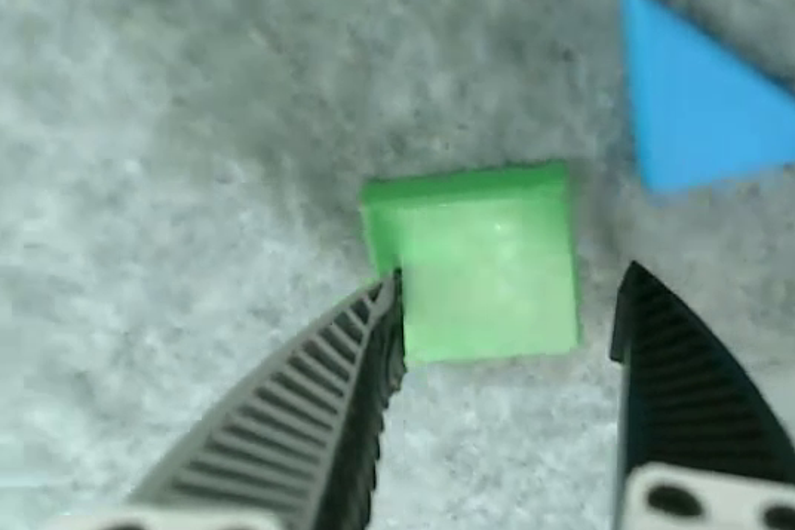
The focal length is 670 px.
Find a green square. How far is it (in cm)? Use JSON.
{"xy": [478, 265], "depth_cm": 11.3}
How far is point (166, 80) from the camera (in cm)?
10.3
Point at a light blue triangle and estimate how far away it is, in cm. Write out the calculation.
Position in the image: (705, 107)
Endpoints: (649, 189), (739, 58)
Size in pixels = √((739 − 649)² + (189 − 58)²) = 159 px
Actual size ≈ 2.4 cm
Distance from the camera = focal length × actual size / size in pixels = 670 × 2.4 / 159 = 10.1 cm
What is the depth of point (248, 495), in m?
0.077
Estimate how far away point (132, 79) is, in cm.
10.3
